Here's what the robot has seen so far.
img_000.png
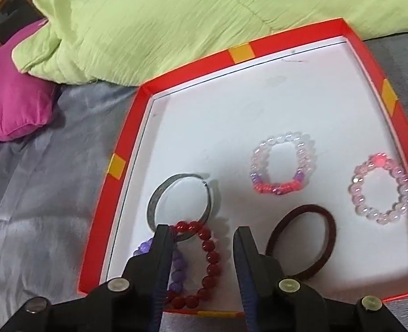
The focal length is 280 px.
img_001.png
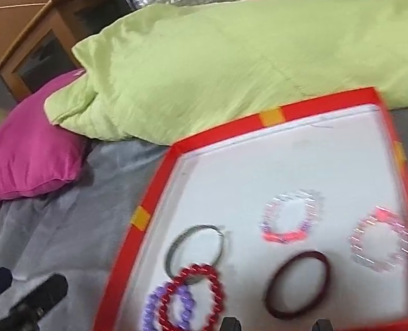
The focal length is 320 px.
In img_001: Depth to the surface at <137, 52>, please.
approx. 46.8 cm

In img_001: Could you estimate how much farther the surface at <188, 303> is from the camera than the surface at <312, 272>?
approx. 3.6 cm

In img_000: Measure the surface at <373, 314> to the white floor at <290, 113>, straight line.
approx. 19.7 cm

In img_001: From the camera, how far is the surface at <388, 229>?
approx. 19.3 cm

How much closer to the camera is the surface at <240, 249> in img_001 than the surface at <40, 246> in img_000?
5.7 cm

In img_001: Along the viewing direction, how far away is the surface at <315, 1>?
approx. 36.4 cm

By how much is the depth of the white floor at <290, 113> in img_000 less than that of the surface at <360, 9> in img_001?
8.5 cm

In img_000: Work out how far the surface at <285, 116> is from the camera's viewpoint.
approx. 23.6 cm

